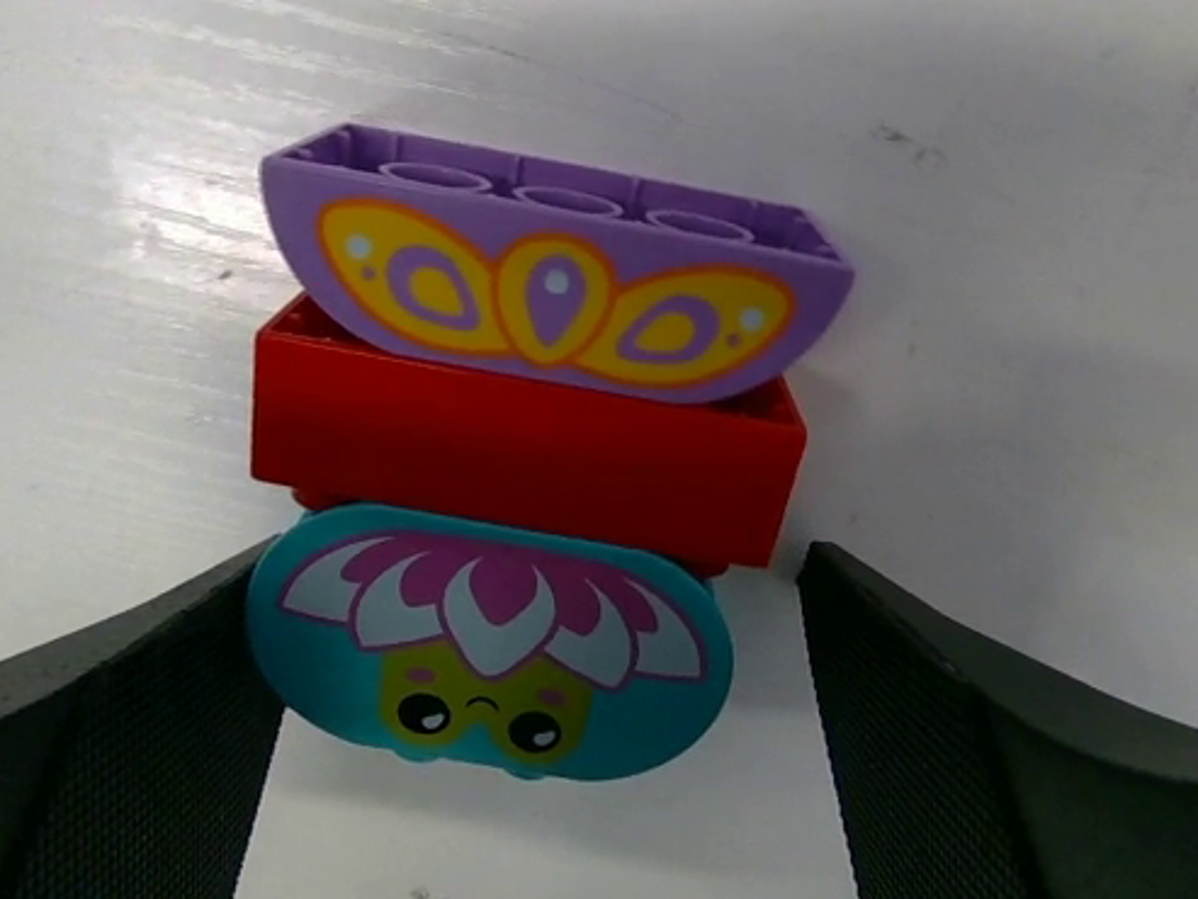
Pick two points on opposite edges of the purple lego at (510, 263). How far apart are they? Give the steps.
Real size ~ 6.0 cm
Opposite edges: (270, 220), (829, 322)
Apparent size = sqrt((829 - 270)**2 + (322 - 220)**2) = 568 px
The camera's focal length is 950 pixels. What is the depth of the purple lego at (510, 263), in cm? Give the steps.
Distance = focal length * real size / apparent size = 950 * 6.0 / 568 = 10.0 cm
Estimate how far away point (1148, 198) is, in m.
0.126
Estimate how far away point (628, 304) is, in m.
0.100
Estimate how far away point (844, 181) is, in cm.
12.7
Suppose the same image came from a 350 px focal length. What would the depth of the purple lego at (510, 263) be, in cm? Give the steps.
Distance = focal length * real size / apparent size = 350 * 6.0 / 568 = 3.7 cm
